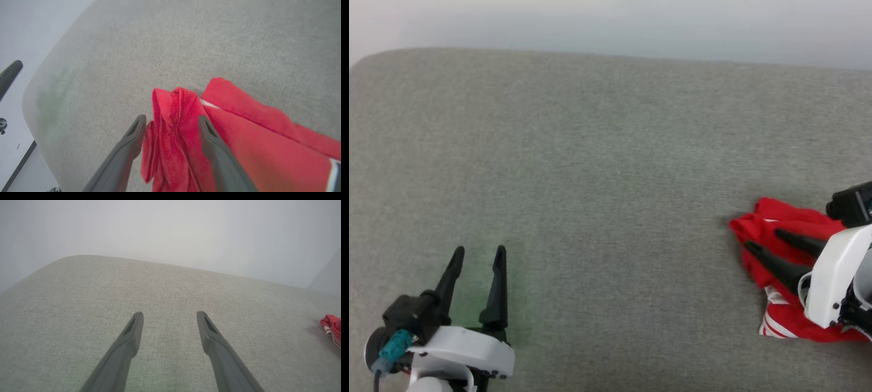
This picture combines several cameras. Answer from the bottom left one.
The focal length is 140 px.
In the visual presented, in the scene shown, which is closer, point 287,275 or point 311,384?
point 311,384

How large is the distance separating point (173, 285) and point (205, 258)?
340 mm

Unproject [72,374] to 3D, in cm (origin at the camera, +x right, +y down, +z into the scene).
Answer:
(-10.3, 8.3, 13.9)

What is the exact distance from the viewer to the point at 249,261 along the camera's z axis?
0.559 meters

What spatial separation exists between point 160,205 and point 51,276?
385 mm

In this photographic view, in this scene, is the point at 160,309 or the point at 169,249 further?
the point at 169,249

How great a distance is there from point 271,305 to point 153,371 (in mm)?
242

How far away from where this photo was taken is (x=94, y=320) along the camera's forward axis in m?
0.192

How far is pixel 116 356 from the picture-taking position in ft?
0.217

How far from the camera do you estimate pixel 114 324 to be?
0.190 m

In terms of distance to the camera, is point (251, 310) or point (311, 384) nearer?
point (311, 384)

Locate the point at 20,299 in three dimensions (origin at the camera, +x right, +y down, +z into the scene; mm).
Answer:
(-247, 6, 210)

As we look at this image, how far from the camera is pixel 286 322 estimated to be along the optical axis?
0.712 ft

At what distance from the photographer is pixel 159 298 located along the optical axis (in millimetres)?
239

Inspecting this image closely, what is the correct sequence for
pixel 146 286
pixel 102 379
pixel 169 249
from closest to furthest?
pixel 102 379, pixel 146 286, pixel 169 249

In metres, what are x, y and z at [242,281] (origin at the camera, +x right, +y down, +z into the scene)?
(0.166, -0.033, 0.306)

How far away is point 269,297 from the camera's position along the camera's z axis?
270mm

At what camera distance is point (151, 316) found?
0.207 meters

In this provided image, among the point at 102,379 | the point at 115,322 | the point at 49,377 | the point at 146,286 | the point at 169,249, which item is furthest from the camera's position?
the point at 169,249

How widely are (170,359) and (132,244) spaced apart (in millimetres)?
482

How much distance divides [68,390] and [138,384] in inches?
2.68

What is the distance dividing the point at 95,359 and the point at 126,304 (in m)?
0.091

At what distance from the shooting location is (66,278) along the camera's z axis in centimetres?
26.7
